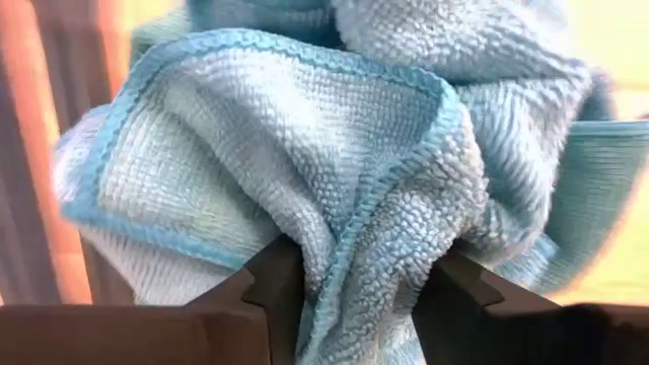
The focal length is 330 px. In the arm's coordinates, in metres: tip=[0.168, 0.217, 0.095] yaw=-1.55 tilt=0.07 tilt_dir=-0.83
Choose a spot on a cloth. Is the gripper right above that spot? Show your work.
Cloth: at (375, 148)
Spot straight below the gripper: (356, 242)
Offset right in the image: about 0.003 m
Offset up in the image: about 0.035 m
Image right, in the arm's axes = (cos(yaw), sin(yaw)) = (cos(-1.55), sin(-1.55)) = (0.021, -1.000)
Image up, in the arm's axes = (-sin(yaw), cos(yaw)) = (1.000, 0.021)
Move = offset right * image right + offset up * image up = 0.003 * (0.021, -1.000) + 0.035 * (1.000, 0.021) = (0.035, -0.002) m
New position = tip + move = (0.168, 0.217) + (0.035, -0.002) = (0.203, 0.215) m
Distance to move = sqrt(0.035^2 + (-0.002)^2) = 0.035 m
Lined up (within 0.02 m)? 0.035 >= 0.02, so no
